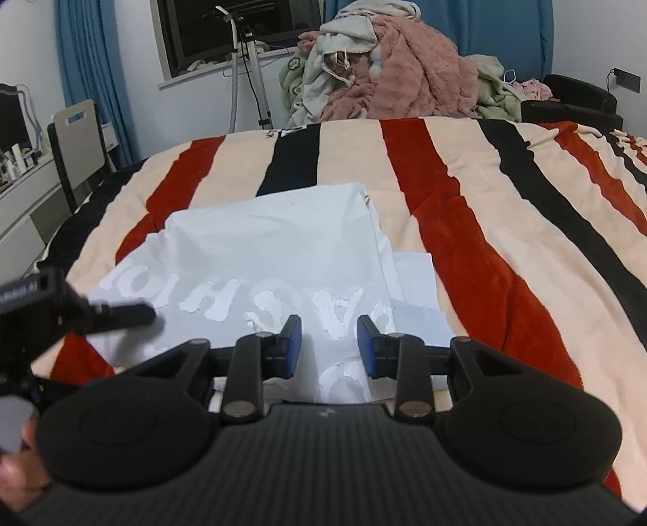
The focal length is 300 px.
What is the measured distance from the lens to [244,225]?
0.261 metres

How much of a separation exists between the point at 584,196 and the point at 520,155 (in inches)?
5.66

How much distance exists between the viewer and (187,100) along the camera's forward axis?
4.733 feet

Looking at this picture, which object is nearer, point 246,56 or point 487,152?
point 487,152

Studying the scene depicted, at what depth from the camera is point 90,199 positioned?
1.475ft

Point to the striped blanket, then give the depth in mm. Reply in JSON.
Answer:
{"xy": [477, 227], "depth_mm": 320}

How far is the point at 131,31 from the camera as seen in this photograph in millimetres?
1120

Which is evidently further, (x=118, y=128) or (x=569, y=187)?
(x=118, y=128)

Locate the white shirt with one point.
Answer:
(267, 251)

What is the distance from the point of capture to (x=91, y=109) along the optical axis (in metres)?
0.933

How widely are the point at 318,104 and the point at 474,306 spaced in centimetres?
108.8

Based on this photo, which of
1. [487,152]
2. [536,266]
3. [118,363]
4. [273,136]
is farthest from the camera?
[273,136]

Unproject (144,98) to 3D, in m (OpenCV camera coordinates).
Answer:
(-1.122, -0.925, 1.389)

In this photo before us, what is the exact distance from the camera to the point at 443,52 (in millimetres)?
909

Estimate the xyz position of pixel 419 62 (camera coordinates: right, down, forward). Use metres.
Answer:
(0.329, -0.683, 0.898)

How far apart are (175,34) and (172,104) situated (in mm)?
463

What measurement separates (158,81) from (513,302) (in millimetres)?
1931

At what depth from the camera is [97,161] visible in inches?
41.54

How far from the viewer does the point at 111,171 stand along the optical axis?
3.984 feet
